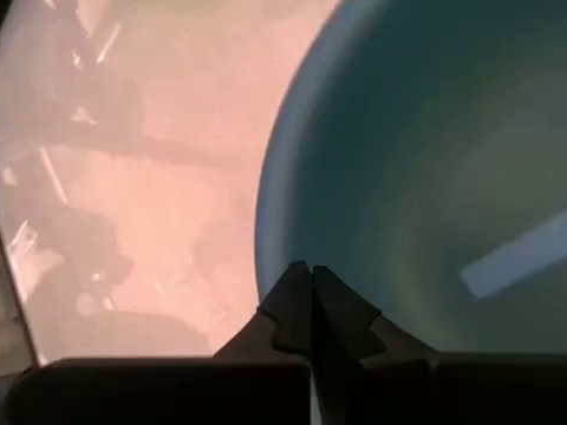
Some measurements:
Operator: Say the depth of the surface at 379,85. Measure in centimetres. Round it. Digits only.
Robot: 13
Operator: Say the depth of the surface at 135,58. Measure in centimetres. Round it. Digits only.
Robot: 30
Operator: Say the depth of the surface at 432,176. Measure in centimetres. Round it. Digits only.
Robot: 15
